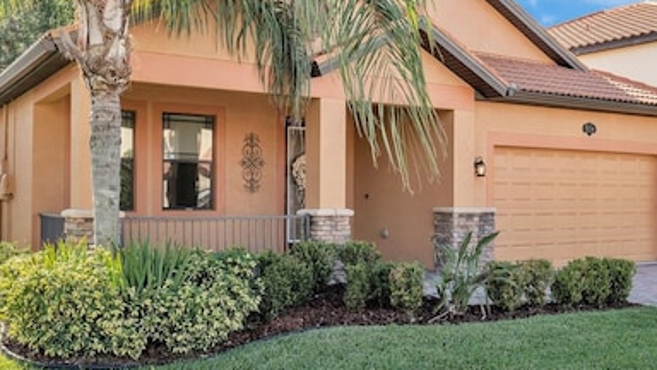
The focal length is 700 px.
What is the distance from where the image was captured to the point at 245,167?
43.9ft

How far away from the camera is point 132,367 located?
21.8 feet

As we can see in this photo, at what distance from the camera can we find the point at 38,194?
496 inches

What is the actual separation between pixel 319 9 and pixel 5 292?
4.71 meters

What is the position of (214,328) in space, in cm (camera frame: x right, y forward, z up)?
(-116, 724, -146)

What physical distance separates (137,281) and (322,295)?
2.96 meters

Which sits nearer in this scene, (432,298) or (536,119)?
(432,298)

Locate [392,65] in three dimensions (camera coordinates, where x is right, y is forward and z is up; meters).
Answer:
(0.52, 5.63, 0.96)

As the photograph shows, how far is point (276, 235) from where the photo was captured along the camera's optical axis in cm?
1320

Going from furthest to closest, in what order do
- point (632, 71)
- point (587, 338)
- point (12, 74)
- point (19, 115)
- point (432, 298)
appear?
1. point (632, 71)
2. point (19, 115)
3. point (12, 74)
4. point (432, 298)
5. point (587, 338)

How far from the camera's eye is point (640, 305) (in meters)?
9.78

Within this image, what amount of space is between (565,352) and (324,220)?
5088 millimetres

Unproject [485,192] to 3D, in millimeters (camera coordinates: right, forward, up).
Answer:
(2959, 13200, -142)

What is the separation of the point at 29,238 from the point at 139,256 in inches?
246

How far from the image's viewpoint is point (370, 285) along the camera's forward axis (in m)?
8.87

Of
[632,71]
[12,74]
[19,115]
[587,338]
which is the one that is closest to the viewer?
[587,338]

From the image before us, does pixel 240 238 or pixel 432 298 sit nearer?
pixel 432 298

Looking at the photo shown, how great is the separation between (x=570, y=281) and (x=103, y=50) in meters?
6.51

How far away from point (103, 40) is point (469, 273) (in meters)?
5.15

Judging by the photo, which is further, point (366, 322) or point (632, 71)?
point (632, 71)

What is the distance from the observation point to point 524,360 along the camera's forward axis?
266 inches

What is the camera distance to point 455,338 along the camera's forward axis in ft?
24.5

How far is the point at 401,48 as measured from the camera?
530 cm
